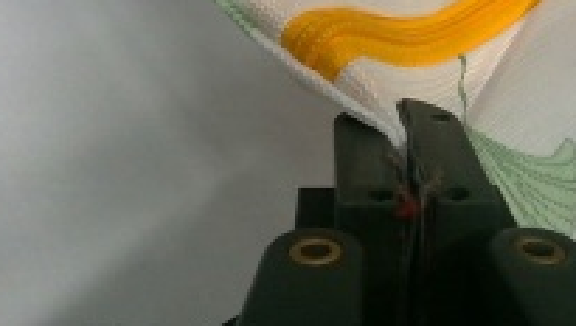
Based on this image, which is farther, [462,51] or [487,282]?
[462,51]

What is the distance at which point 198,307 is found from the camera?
13.1 centimetres

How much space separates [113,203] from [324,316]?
8.5 centimetres

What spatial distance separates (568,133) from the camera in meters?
0.159

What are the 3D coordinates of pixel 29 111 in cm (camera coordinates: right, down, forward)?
(-5.8, -1.2, 14.1)

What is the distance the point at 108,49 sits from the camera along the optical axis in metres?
0.150

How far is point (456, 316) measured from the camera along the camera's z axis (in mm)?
79

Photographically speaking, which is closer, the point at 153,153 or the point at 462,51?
the point at 153,153

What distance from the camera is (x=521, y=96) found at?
16.2 centimetres

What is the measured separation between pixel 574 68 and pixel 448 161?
0.323ft

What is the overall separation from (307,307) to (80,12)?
0.116m

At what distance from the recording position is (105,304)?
0.129 m

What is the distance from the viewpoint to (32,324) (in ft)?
0.411

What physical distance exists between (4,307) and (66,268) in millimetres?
13

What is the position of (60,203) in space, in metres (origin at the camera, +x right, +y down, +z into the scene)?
(-0.048, 0.009, 0.135)

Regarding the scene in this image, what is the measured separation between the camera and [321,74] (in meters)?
0.120

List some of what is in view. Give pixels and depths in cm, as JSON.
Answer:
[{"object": "orange zipper", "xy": [442, 32], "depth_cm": 16.2}]

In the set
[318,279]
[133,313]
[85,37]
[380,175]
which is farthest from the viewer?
[85,37]
